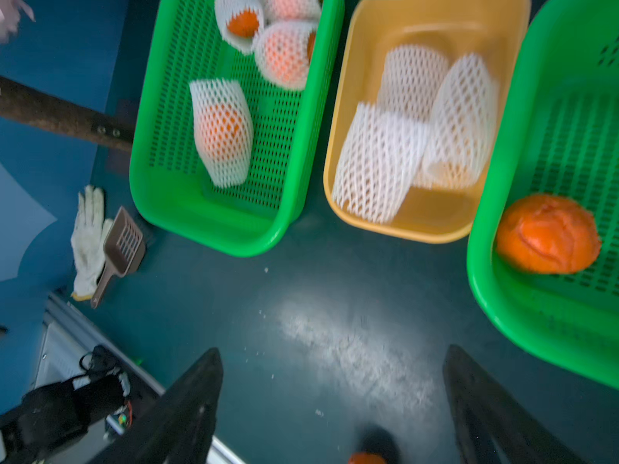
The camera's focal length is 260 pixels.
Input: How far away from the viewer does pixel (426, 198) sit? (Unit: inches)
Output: That's 11.4 inches.
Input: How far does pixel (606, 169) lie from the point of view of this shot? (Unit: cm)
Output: It's 22.2 centimeters away.
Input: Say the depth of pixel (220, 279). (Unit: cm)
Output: 43.8 centimeters, roughly.
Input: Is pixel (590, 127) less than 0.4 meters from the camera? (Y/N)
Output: Y
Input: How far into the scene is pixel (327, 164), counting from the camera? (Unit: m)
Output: Maybe 0.282 meters.
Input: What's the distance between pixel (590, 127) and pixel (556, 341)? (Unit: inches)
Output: I'd say 7.8 inches.
